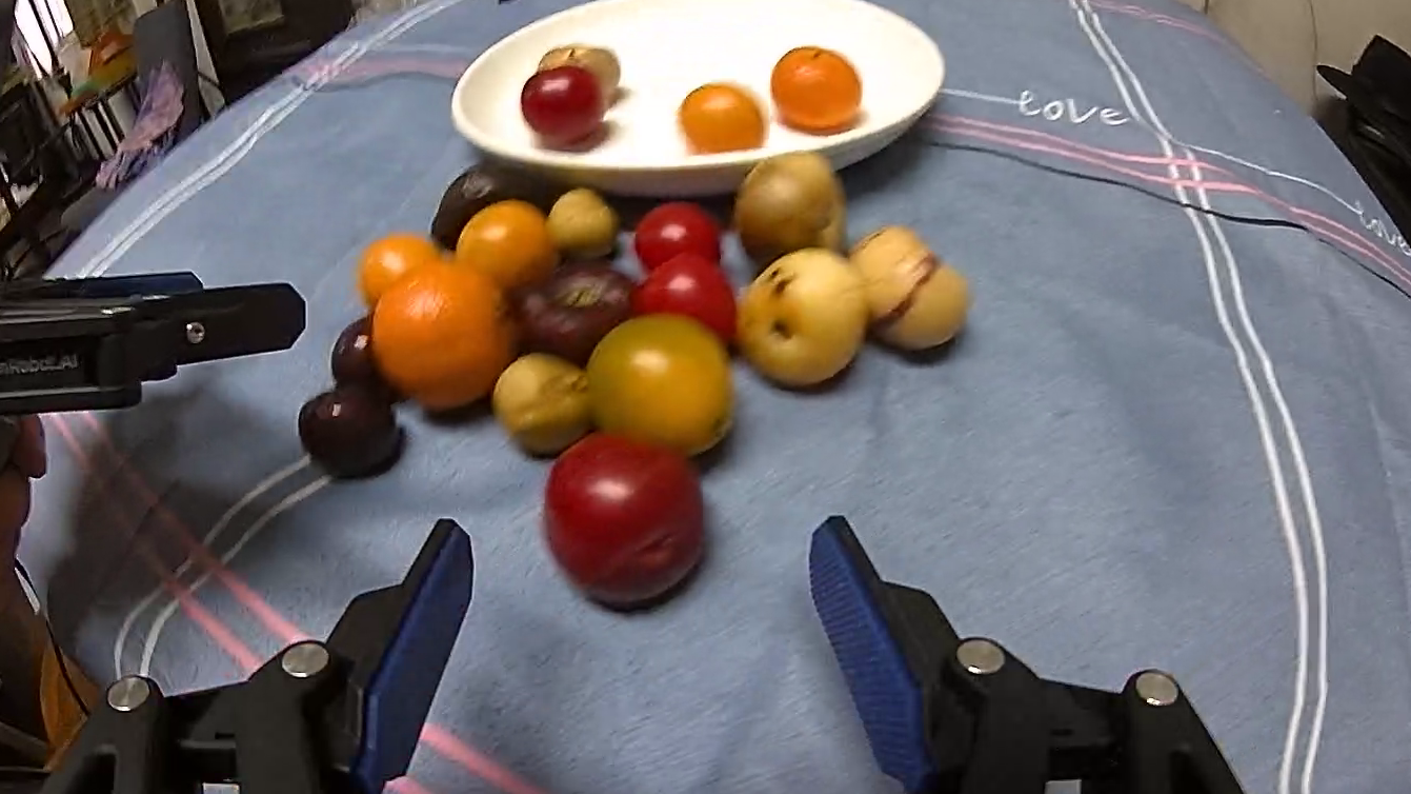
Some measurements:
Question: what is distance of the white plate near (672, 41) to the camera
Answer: 0.382 m

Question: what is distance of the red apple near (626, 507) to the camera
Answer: 0.133 m

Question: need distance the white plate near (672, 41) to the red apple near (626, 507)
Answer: 0.345 m

